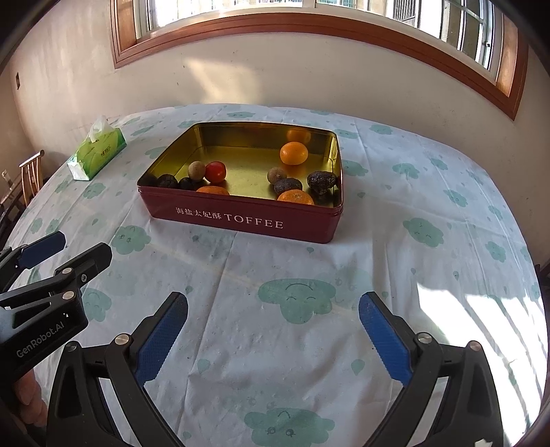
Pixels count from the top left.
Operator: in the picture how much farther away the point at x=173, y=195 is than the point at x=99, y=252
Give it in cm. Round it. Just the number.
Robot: 9
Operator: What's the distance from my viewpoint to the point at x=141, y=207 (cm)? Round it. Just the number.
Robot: 25
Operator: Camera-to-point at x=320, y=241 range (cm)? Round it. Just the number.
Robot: 22
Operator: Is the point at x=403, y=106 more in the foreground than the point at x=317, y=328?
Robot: No.
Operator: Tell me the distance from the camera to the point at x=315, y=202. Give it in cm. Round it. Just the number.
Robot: 26
